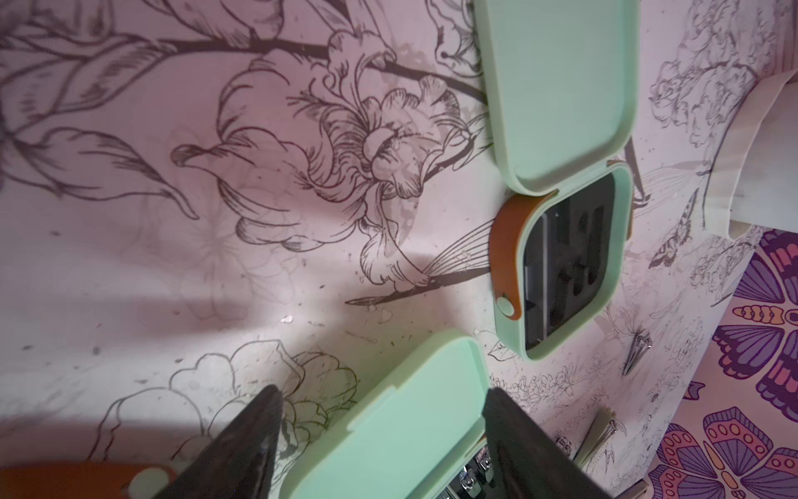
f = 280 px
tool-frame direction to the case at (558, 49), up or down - up
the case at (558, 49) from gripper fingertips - 168 mm
